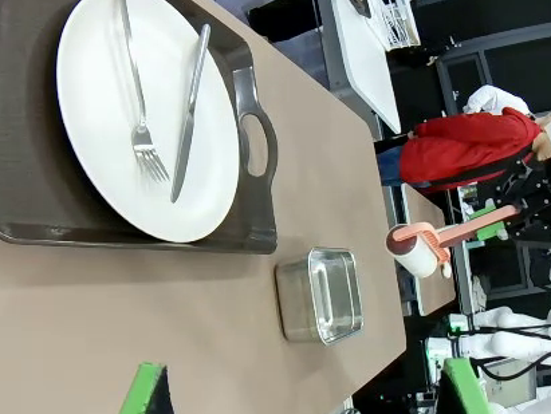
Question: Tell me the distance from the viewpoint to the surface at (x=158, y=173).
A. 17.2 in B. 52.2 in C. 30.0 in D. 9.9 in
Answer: A

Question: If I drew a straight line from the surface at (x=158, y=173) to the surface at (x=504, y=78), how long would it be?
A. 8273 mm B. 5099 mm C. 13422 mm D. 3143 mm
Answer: B

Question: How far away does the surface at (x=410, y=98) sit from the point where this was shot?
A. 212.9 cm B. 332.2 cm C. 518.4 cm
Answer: C

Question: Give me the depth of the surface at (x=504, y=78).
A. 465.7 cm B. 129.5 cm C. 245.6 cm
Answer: A

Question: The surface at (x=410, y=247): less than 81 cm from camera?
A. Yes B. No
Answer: A

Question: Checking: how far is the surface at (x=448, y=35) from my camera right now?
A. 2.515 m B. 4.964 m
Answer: B

